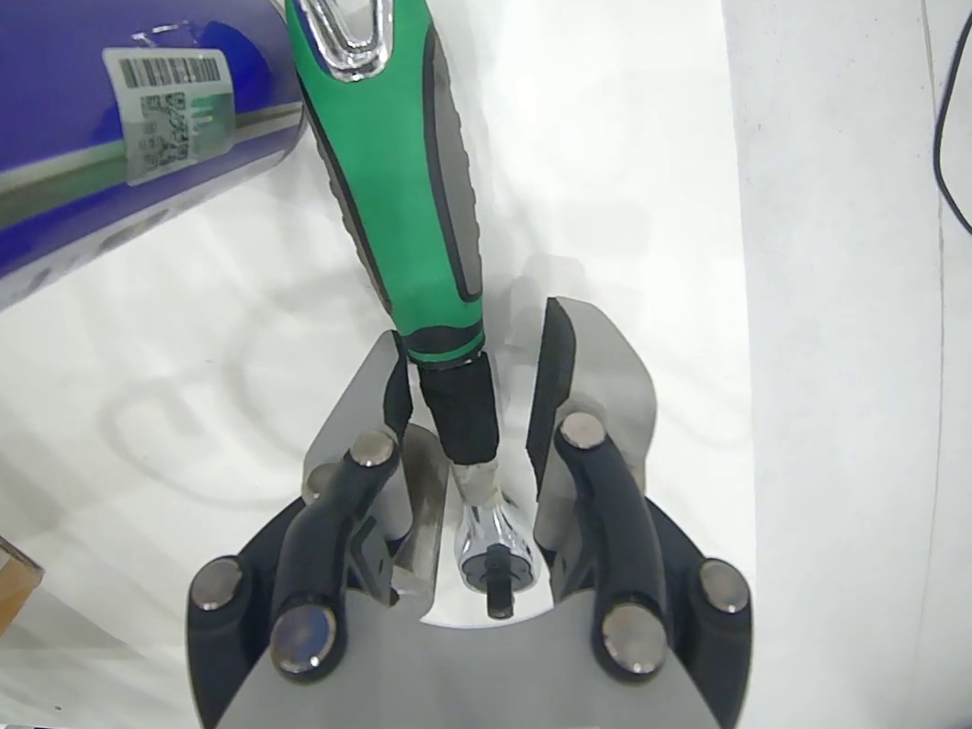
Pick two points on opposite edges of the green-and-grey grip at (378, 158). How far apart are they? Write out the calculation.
Actual span ≈ 2.7 cm
Endpoints: (330, 172), (461, 135)
Span in pixels = √((461 − 330)² + (172 − 135)²) = 136 px
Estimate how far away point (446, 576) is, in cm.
21.1
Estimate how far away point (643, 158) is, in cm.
10.7
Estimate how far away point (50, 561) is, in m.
0.221
